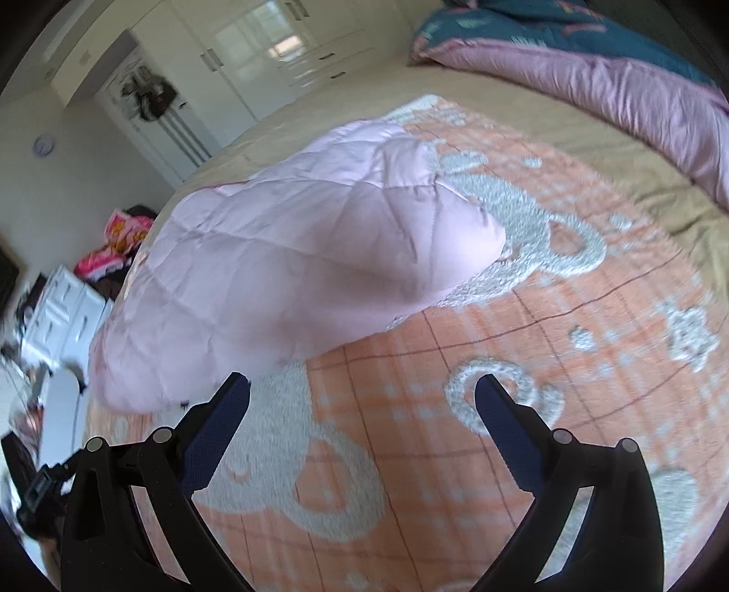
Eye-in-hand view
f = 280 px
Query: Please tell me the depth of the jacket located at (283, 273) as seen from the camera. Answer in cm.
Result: About 18.5 centimeters.
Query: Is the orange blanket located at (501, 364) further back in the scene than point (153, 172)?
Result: No.
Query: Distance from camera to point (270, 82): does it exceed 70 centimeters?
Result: Yes.
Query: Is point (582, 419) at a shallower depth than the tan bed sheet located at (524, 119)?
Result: Yes.
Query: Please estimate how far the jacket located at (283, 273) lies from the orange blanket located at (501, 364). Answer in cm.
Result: Around 16.1 centimeters.
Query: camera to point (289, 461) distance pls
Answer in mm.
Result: The depth is 194 millimeters.
